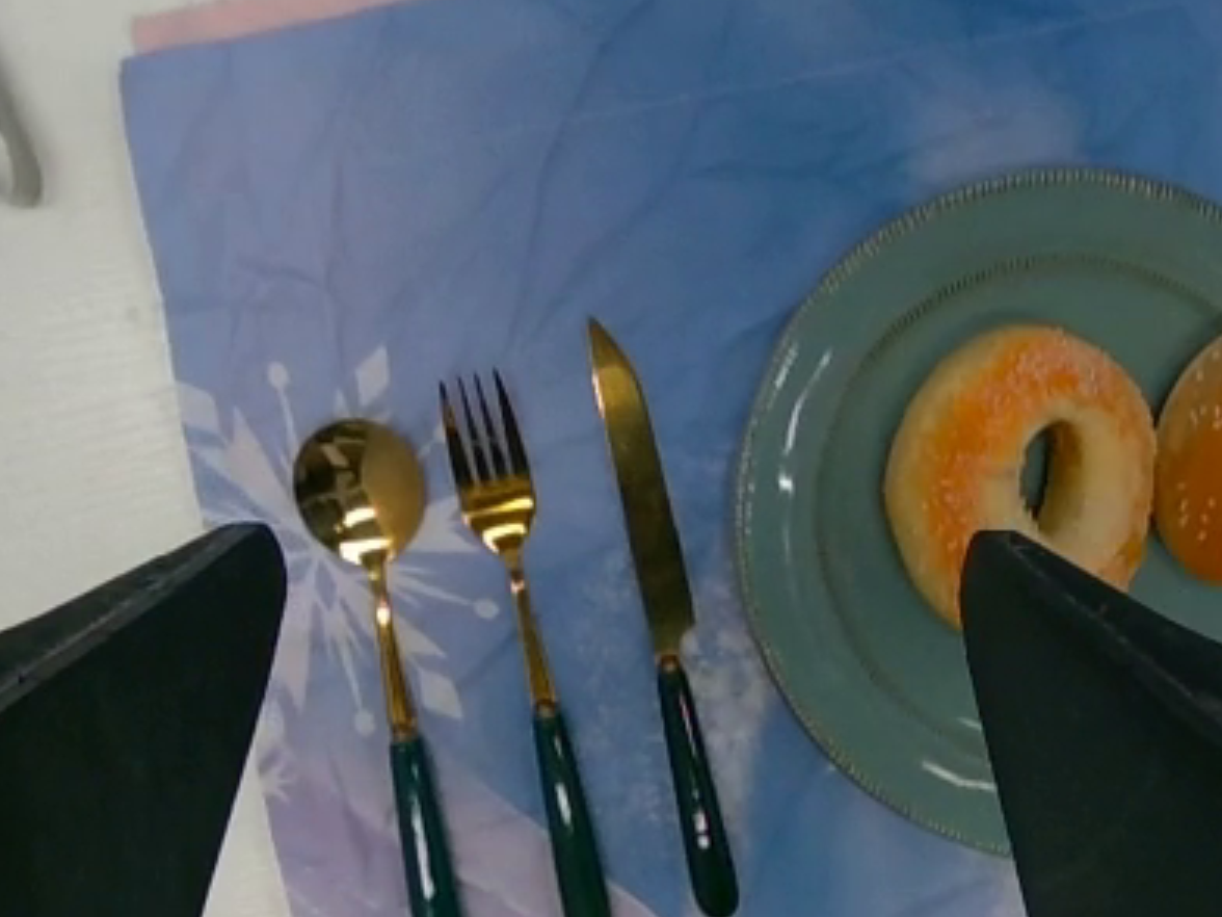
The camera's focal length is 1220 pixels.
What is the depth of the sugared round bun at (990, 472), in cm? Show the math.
Physical size ~ 8.5 cm
Opposite edges: (883, 495), (1155, 439)
Size in the image = sqrt((1155 - 883)**2 + (495 - 439)**2) = 278 px
Distance from the camera = focal length * physical size / size in the image = 1220 * 8.5 / 278 = 37.3 cm
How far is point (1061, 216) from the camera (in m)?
0.39
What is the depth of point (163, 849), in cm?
11.8
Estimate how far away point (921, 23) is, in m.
0.40
